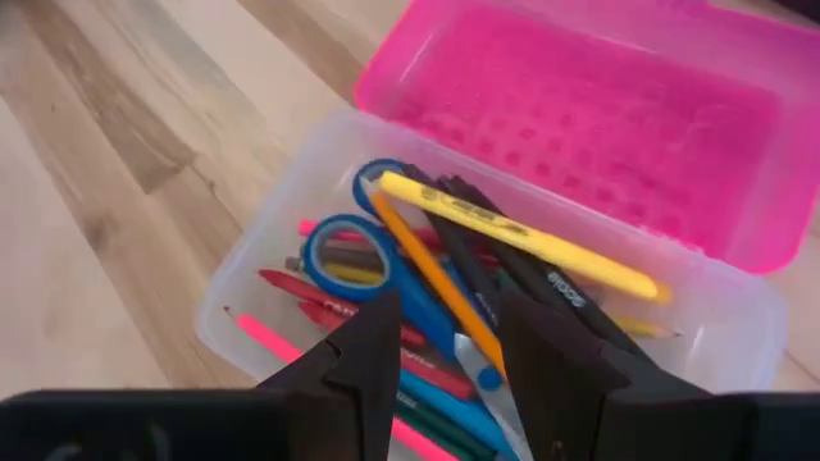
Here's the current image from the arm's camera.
> In this frame rotated by 180 degrees, is the blue-handled scissors at x=346, y=243 to the left or right of the yellow marker at x=514, y=231?
right
> If the wrist camera were aimed at the yellow marker at x=514, y=231, which way should it pan to aim at the blue-handled scissors at x=346, y=243, left or right?
left
